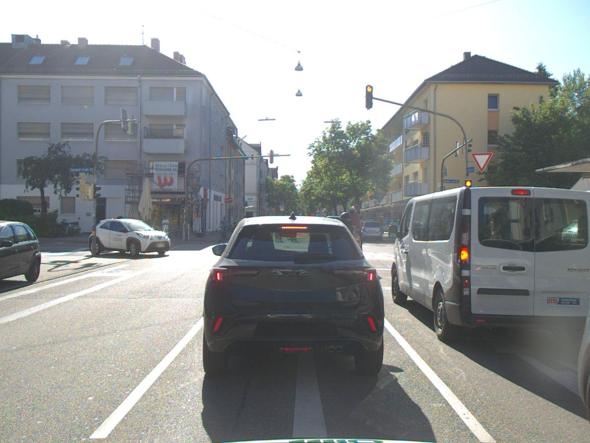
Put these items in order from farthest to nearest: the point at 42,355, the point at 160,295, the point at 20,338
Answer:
1. the point at 160,295
2. the point at 20,338
3. the point at 42,355

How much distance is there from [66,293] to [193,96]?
36.9 m

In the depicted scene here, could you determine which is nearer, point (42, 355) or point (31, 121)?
point (42, 355)

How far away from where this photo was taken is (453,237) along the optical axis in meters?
7.42

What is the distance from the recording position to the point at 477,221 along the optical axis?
7.16m

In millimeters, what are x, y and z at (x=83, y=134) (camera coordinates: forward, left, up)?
(48079, 16947, 6676)

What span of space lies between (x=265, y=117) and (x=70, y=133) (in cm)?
1563

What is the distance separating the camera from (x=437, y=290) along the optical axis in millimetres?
8256

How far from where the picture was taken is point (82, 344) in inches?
275

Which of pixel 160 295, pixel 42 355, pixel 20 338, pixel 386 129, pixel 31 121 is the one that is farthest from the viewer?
pixel 386 129

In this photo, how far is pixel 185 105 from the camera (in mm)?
46889

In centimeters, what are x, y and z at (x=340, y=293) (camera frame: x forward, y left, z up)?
(547, -42, -63)

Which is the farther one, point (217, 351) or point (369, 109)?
point (369, 109)

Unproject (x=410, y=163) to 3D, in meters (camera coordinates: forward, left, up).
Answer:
(55.98, -10.97, 5.21)

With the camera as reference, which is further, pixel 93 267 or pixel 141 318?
pixel 93 267

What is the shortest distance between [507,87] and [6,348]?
47.0 m

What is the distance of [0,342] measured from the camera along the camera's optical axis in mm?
7647

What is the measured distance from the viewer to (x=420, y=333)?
8.22 metres

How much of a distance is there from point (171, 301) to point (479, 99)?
41869mm

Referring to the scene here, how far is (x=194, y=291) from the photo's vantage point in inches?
503

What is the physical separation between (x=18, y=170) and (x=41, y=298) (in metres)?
40.4

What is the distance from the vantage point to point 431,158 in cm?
4779

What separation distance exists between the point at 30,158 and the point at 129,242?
59.2 feet
